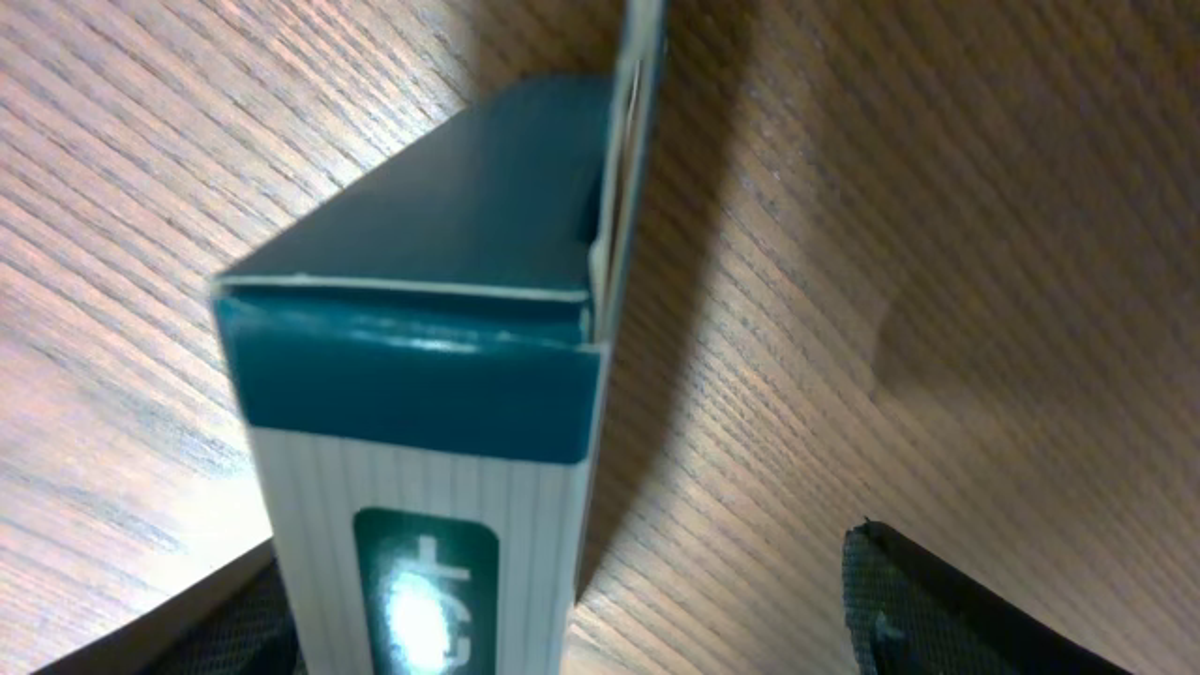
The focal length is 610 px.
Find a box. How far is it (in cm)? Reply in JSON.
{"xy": [419, 315], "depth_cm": 3.0}
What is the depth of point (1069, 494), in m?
0.132
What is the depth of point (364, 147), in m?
0.104
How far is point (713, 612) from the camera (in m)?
0.159
